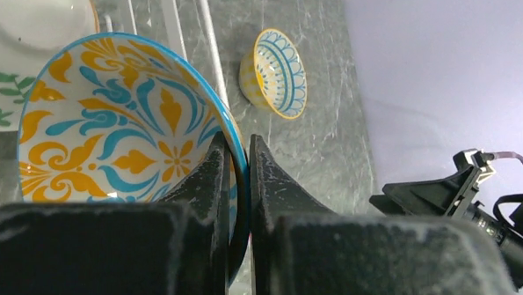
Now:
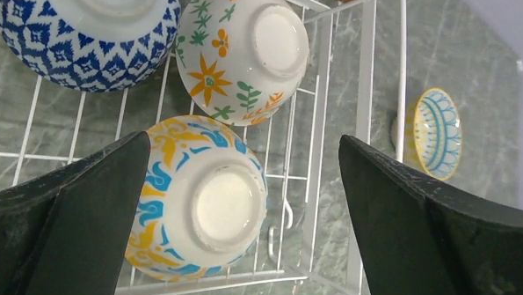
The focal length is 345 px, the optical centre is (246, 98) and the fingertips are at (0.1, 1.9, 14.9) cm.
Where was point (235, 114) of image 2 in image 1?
[14, 115]
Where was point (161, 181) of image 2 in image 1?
out of view
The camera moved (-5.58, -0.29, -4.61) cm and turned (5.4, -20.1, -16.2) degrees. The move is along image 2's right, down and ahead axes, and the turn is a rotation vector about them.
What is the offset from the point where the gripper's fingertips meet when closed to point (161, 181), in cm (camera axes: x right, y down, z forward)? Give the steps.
Match in image 1: out of view, so can't triangulate
Depth by eye ≈ 20.4 cm
Right of the camera = (x - centre x) × depth / focal length = (161 - 246) × 20.4 / 345 = -5.0 cm
Down from the camera = (y - centre y) × depth / focal length = (181 - 98) × 20.4 / 345 = 4.9 cm
Offset = (right, down, depth) - fingertips = (-5.0, 4.9, 20.4) - (0.1, 1.9, 14.9) = (-5.1, 3.0, 5.5) cm
If I closed now, would that point be between the fingertips? no
